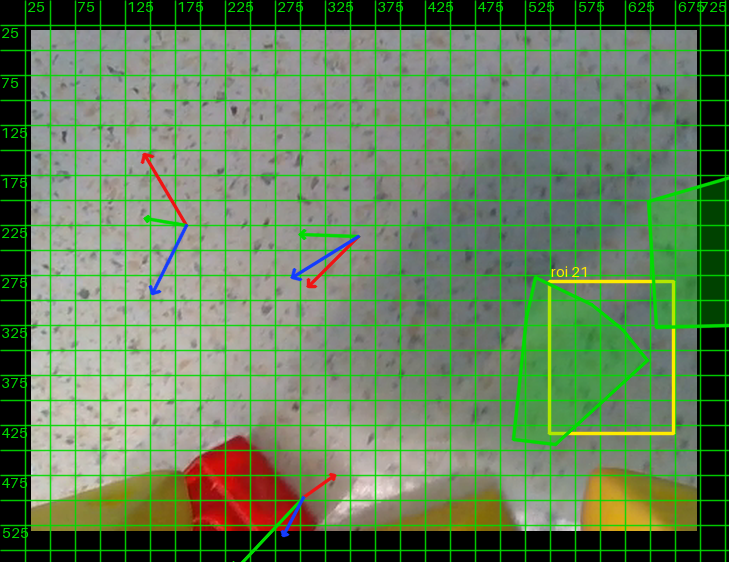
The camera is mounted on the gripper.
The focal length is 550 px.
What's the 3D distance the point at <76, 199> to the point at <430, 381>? around 12.0 centimetres
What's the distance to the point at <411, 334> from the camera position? around 13.5 centimetres
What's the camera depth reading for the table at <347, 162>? around 14.0 centimetres
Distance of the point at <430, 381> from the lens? around 13.4 centimetres
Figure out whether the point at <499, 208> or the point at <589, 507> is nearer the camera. the point at <589, 507>
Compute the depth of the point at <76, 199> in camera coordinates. around 16.9 centimetres
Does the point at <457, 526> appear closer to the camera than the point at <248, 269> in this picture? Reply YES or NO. YES
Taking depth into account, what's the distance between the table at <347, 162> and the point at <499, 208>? around 4.0 centimetres
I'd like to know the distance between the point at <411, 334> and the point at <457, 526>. around 4.5 centimetres
